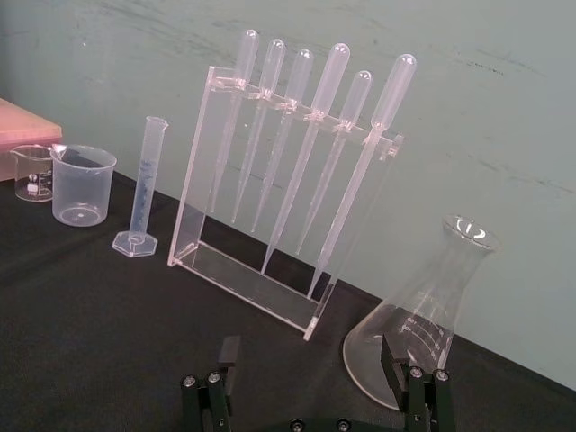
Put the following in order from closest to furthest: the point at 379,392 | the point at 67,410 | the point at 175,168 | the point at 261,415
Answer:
1. the point at 67,410
2. the point at 261,415
3. the point at 379,392
4. the point at 175,168

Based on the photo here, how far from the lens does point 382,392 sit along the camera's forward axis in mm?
283

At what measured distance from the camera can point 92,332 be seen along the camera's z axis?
0.842 feet

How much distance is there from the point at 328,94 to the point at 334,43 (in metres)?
0.36

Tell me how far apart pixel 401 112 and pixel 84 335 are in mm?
525

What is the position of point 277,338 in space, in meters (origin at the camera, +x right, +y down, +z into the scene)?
(-0.012, 0.102, 0.310)

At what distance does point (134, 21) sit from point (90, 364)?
67.9 centimetres

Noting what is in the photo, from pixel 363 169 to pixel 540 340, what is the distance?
56.8 centimetres

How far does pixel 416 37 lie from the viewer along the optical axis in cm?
53.2

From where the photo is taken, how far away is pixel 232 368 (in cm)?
15.6

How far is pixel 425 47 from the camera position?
53.2 cm

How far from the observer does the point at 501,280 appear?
60.6 cm

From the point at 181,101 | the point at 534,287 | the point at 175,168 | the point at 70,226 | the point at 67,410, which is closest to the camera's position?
the point at 67,410

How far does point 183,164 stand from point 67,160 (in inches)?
15.87

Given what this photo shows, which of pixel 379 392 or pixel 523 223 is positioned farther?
pixel 523 223

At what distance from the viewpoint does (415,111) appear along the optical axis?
1.852 ft

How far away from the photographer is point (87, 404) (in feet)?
0.70

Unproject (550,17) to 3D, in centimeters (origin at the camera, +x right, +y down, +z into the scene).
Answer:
(34.7, -27.4, 47.2)

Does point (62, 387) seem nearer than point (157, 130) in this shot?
Yes

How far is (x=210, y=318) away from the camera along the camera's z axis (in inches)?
12.00

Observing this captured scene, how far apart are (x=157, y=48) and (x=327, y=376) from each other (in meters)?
0.67

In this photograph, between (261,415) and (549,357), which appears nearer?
(261,415)

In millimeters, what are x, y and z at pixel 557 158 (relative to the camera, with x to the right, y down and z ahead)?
(393, -93, 519)
